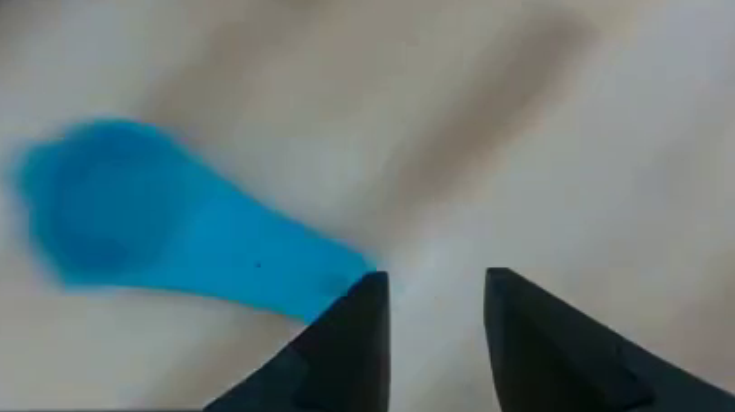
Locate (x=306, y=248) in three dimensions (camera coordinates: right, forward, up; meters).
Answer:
(-0.022, 0.213, -0.015)

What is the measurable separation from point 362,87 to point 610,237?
11.6cm

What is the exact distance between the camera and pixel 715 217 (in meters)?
0.217

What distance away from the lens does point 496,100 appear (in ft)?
0.786

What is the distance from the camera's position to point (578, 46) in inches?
9.54

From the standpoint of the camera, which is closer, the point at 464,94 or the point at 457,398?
the point at 457,398

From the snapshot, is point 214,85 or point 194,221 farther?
point 214,85

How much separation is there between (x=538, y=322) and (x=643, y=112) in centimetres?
18.3

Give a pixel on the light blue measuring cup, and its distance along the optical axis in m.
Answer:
(151, 224), 0.209 m

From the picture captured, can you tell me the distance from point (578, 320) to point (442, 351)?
5.43 inches

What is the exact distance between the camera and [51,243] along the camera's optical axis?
0.676 ft

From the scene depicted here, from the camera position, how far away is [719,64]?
0.234 meters

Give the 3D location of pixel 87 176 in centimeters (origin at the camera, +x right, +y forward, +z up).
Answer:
(-10.0, 21.1, 1.1)

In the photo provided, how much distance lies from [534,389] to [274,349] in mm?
155

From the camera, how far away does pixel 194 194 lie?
0.218 m

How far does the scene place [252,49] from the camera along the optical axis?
25.8 centimetres

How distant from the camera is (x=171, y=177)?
0.712 feet
